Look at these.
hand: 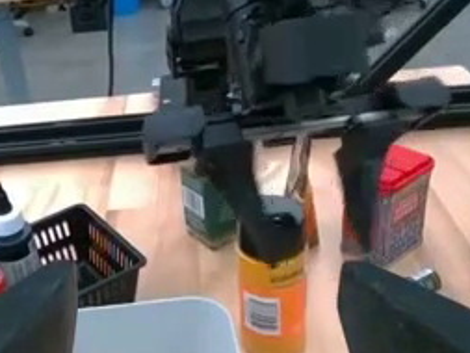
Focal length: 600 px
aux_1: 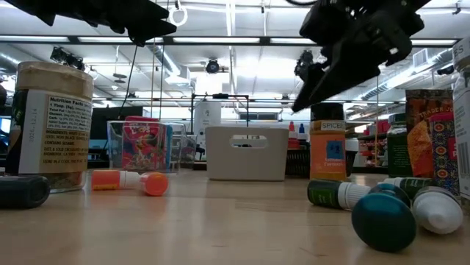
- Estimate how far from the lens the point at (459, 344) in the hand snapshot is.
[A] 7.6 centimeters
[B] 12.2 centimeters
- A
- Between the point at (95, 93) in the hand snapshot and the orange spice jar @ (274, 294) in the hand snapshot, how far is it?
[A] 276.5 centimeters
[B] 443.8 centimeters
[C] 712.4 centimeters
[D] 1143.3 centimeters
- A
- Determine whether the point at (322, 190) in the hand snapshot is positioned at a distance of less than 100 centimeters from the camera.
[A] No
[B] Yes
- B
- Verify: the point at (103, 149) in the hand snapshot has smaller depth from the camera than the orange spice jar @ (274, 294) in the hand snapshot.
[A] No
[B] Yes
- A
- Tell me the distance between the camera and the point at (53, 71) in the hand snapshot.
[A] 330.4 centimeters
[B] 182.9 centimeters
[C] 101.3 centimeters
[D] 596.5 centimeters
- A
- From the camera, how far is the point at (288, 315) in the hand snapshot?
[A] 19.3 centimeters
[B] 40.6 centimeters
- B
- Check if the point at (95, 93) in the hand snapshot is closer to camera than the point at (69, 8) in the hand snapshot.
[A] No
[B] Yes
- A
